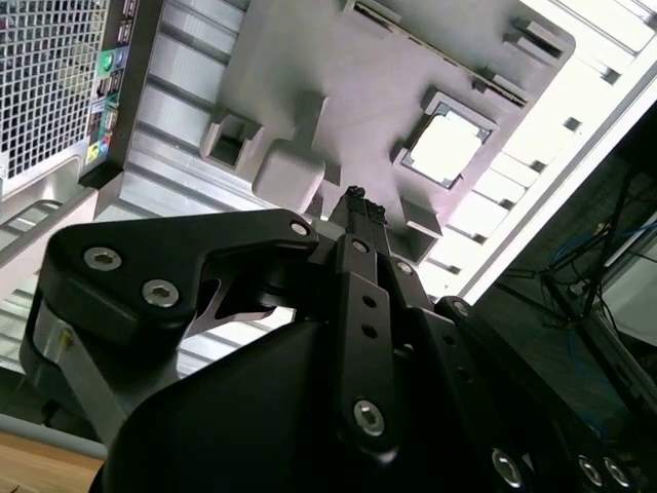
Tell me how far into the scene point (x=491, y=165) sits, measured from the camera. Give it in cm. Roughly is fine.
34 centimetres.

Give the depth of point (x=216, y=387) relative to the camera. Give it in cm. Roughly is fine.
6 centimetres.

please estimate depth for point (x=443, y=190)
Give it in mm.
331 millimetres.

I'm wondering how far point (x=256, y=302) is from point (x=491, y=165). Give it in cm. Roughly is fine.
29 centimetres.

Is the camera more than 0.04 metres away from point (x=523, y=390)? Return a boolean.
True

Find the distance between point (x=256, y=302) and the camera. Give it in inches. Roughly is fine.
4 inches.

